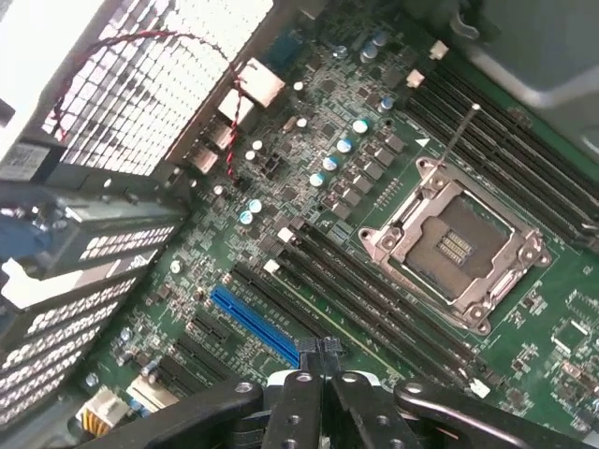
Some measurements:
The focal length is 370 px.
How far back from the lens is the green motherboard seen at (309, 186)?
Relative to the camera, the green motherboard seen at (309, 186) sits at a depth of 0.232m.
The surface at (316, 219) closer than 0.1m to the lens? Write 1 for yes and 0 for no.
0
Work out how far the surface at (487, 372) is from the camera's viewpoint.
The depth of the surface at (487, 372) is 0.217m.
Give me the range from the camera to the surface at (190, 137).
In camera coordinates, the surface at (190, 137) has a depth of 0.210m.
